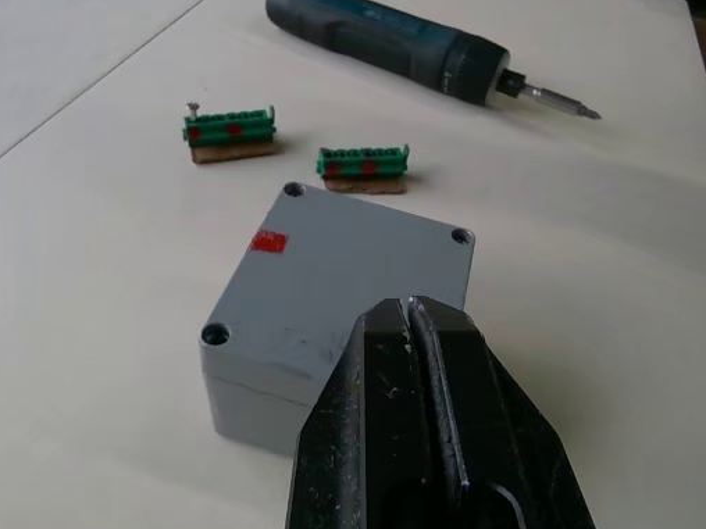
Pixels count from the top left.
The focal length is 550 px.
Depth to the lid located at 352,270, please. Tell me briefly.
=> Maybe 175mm.
How far back from the lens is the electric screwdriver located at 393,34? Tell me briefly.
=> 347mm or so.
At what distance from the camera does the spot at 448,303 appear? Tell me briefly.
=> About 168mm.
camera to the spot at 323,125 longer than camera to the spot at 353,206? Write 1 for yes and 0 for no.
=> 1
Is the spot at 702,133 at a shallower depth than the spot at 59,93? Write 1 for yes and 0 for no.
=> 0
What depth does the camera see the spot at 242,378 at? Tell me briefly.
=> Its depth is about 155mm.
